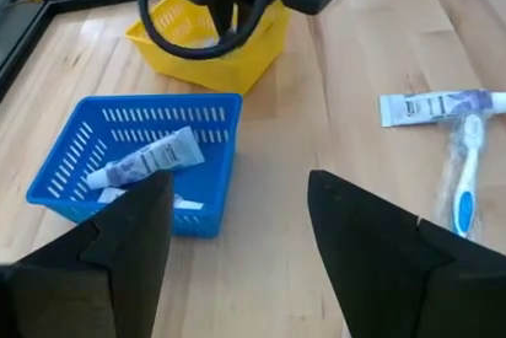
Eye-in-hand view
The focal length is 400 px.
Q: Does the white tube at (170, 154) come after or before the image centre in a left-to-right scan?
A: before
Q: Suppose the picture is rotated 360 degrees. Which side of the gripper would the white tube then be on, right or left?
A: left
